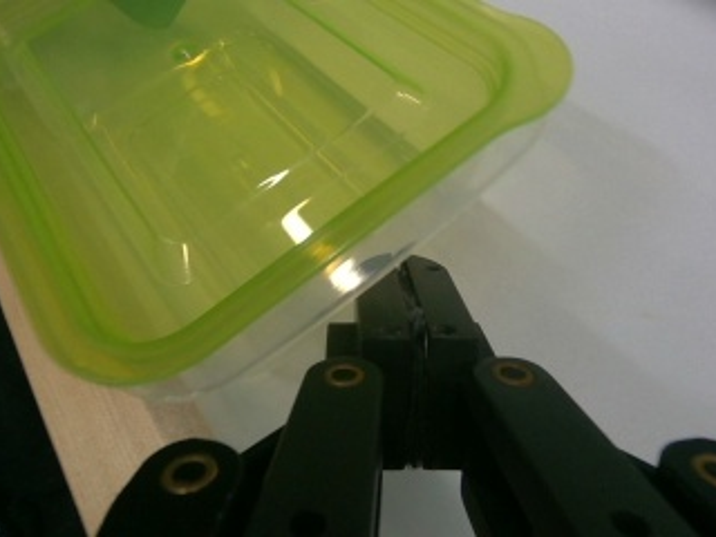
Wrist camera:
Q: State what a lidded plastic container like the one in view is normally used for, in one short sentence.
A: It is normally used for storing food.
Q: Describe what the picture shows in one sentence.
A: A black robotic gripper with closed jaws is next to a clear plastic container with a translucent green lid, resting on a pale surface.
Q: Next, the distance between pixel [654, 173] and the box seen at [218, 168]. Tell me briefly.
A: Around 14.3 cm.
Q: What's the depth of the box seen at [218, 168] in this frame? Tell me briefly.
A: It's about 17.8 cm away.
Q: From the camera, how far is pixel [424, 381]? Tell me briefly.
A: Looks like 7.9 cm.
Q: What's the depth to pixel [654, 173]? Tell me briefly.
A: The camera is 14.1 cm from pixel [654, 173].
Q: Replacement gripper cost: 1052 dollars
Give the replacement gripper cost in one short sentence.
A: The replacement gripper costs 1052 dollars.
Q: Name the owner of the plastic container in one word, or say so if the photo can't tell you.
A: Unknown
